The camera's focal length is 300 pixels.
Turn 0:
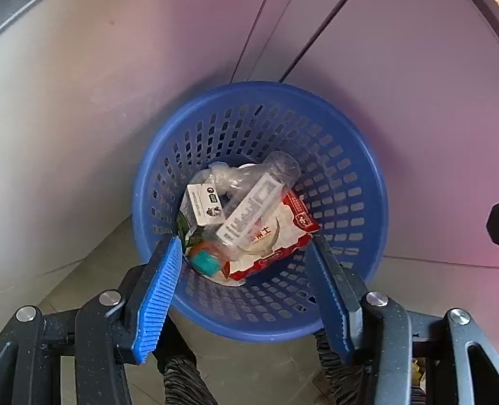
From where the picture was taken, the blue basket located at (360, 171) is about 28cm away.
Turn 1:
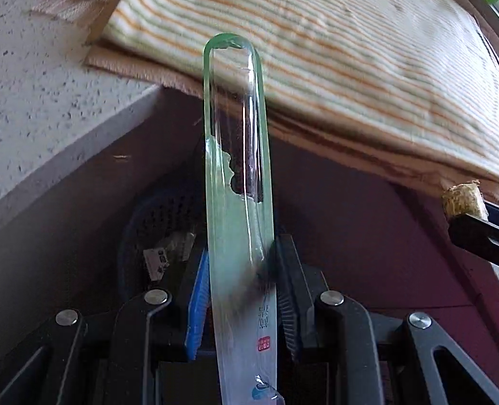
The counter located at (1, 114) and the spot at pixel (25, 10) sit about 8cm from each other.
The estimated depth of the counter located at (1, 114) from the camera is 10cm.
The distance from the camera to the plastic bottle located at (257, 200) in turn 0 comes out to 36cm.
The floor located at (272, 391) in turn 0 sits 72cm from the camera.
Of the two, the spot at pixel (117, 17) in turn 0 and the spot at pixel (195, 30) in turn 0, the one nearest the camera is the spot at pixel (117, 17) in turn 0.
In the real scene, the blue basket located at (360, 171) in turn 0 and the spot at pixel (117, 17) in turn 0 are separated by 25cm, point to point.
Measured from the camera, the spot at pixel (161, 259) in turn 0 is 10cm away.
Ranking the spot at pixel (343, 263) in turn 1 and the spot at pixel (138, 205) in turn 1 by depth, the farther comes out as the spot at pixel (343, 263) in turn 1.
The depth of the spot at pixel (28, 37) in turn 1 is 12cm.
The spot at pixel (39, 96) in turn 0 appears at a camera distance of 10cm.
